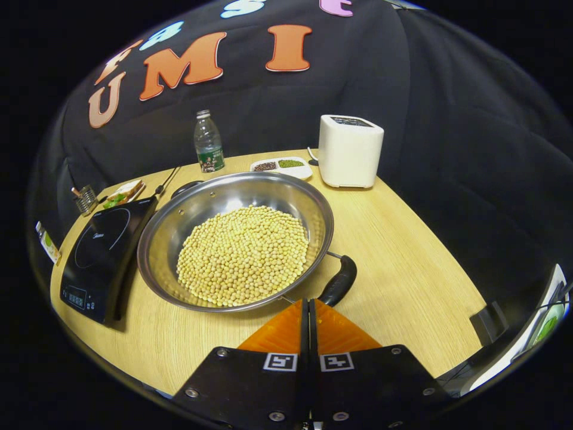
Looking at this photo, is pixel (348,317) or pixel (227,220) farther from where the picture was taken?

Between pixel (227,220) and pixel (348,317), the one that lies farther from the camera is pixel (227,220).

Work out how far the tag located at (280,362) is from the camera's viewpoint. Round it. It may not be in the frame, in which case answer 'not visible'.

The z-distance from the camera to the tag located at (280,362) is 6 centimetres.

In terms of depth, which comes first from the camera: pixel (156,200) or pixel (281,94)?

Between pixel (156,200) and pixel (281,94), the one more in the foreground is pixel (156,200).

